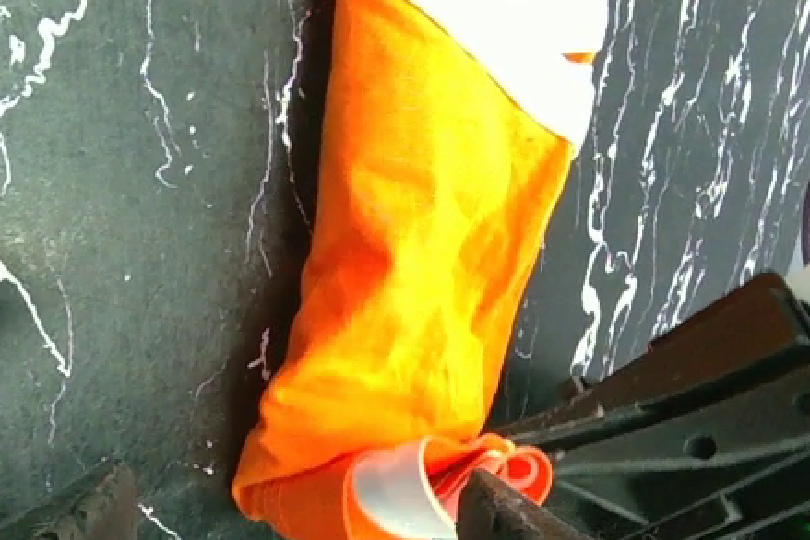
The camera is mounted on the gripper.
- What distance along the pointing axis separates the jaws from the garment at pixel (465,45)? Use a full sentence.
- The fingertips would come level with the garment at pixel (465,45) after a forward move of 12.0 centimetres.
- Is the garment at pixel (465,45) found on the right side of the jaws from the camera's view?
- Yep
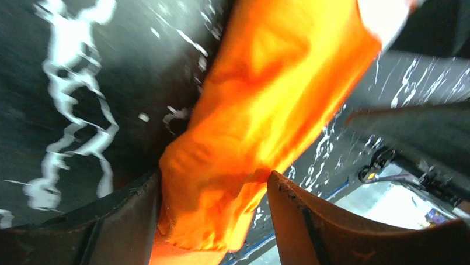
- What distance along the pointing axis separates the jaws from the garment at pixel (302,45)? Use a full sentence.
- The fingertips would come level with the garment at pixel (302,45) after a forward move of 1.4 centimetres.
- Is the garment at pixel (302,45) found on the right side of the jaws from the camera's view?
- Yep
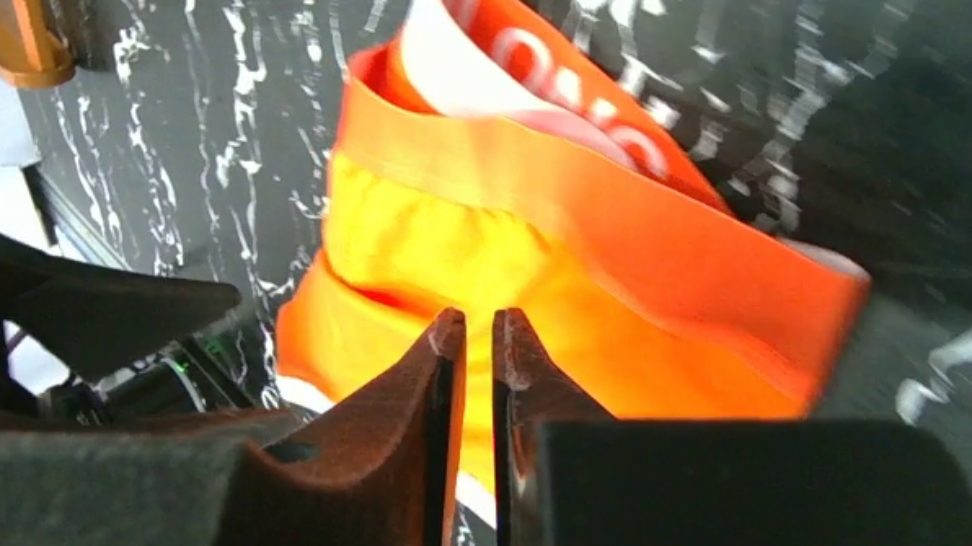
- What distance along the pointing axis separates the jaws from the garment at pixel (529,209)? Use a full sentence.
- The fingertips would come level with the garment at pixel (529,209) after a forward move of 4.0 centimetres.
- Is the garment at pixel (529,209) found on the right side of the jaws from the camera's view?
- Yep
